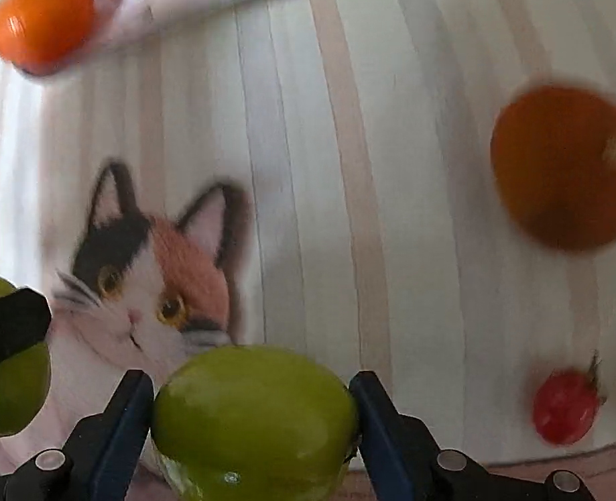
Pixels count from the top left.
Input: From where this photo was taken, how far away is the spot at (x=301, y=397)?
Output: 95 mm or so.
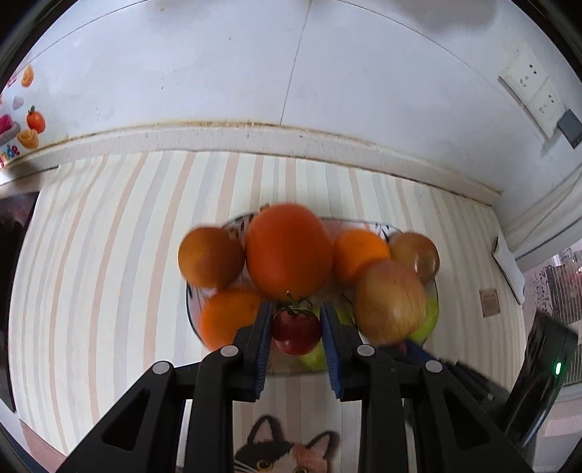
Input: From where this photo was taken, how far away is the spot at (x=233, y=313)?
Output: 156 mm or so.
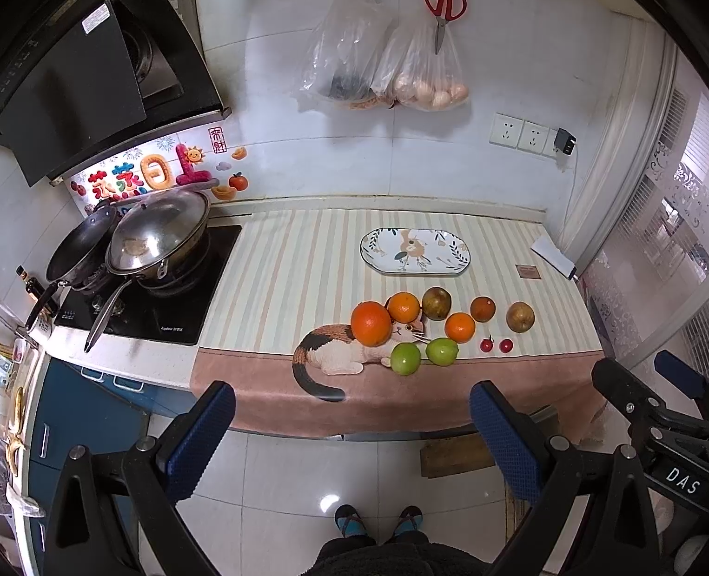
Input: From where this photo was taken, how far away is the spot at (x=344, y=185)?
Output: 794 mm or so.
